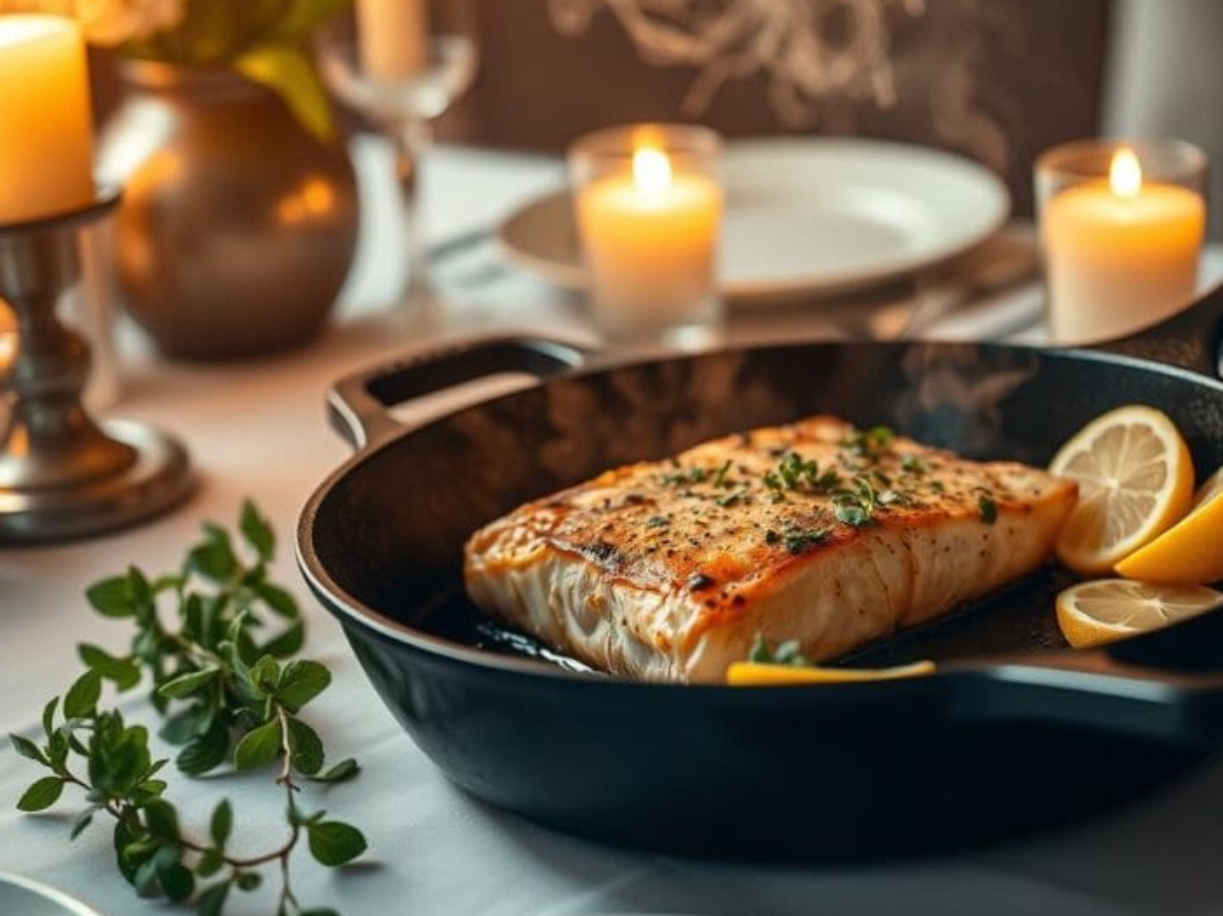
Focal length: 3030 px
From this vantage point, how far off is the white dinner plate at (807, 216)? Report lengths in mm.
1341 millimetres

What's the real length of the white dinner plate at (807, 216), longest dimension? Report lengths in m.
0.221 metres

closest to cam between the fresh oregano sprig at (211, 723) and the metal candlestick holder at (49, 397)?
the fresh oregano sprig

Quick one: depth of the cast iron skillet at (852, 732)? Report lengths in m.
0.726 metres

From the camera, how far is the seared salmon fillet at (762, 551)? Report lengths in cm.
85.1 centimetres

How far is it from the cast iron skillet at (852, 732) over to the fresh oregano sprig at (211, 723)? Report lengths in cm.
21.3 centimetres

